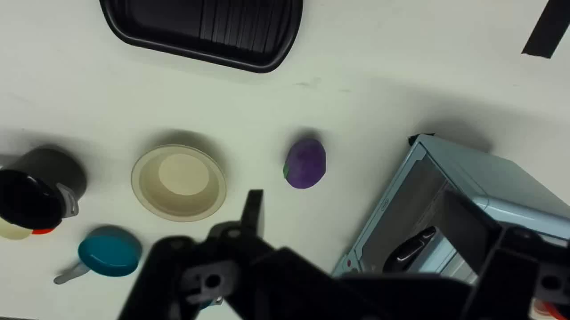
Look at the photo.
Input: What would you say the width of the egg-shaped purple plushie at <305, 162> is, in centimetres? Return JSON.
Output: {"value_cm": 6.5}
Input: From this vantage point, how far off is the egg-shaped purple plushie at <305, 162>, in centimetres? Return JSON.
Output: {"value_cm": 51.3}
